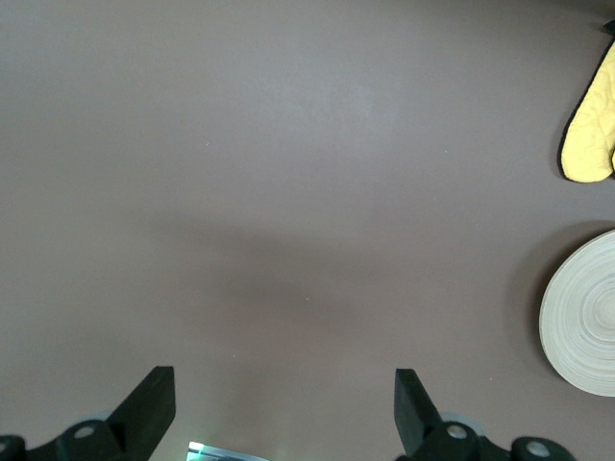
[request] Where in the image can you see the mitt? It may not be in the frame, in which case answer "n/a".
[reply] x=591, y=134
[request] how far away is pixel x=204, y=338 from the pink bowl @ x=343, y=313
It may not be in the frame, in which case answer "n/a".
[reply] n/a
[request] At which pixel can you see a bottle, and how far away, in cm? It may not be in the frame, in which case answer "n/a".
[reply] n/a
